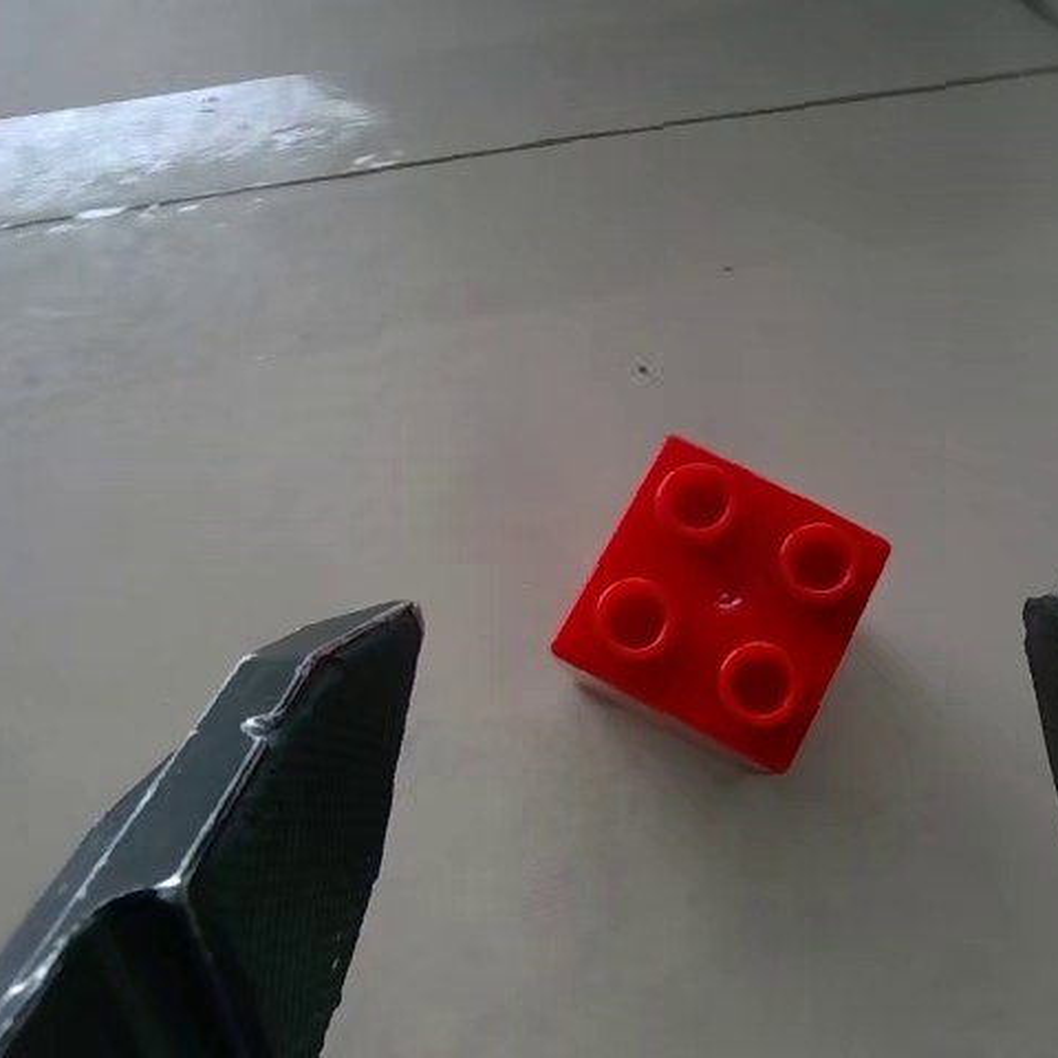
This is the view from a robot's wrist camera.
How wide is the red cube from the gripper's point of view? Roughly 3.1 cm
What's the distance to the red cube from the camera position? Roughly 10.5 cm
